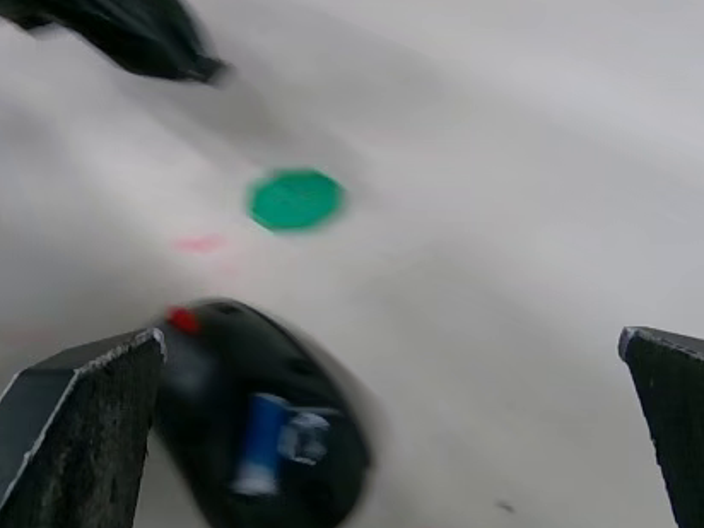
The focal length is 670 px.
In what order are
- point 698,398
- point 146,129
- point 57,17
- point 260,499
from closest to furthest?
point 698,398
point 260,499
point 57,17
point 146,129

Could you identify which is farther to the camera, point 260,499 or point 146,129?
point 146,129

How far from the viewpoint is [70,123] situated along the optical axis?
1.323 feet

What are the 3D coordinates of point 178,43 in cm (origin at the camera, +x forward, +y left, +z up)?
(26.2, 6.9, 8.6)

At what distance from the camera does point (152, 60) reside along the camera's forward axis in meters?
0.264

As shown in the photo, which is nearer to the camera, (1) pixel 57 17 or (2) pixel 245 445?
(2) pixel 245 445

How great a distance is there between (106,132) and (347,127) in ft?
0.470

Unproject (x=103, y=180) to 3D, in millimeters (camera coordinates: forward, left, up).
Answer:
(354, 135, 45)

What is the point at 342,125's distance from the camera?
37.9 cm

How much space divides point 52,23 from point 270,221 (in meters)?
0.126

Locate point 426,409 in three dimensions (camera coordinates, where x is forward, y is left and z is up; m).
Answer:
(0.231, -0.025, -0.051)

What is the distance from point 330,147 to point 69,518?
31.1 centimetres

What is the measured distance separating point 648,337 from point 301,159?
0.276 m

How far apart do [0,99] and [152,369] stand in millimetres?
414

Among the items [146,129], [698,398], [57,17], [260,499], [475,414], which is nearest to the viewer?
[698,398]

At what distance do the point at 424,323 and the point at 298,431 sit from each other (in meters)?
0.080

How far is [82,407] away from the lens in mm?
70

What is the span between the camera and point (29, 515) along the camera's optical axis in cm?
5.8

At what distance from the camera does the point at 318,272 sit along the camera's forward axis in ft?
0.945

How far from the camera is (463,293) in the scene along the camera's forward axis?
0.273 meters

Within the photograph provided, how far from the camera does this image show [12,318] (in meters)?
0.277

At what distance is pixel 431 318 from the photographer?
10.35 inches

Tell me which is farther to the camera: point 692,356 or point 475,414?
point 475,414
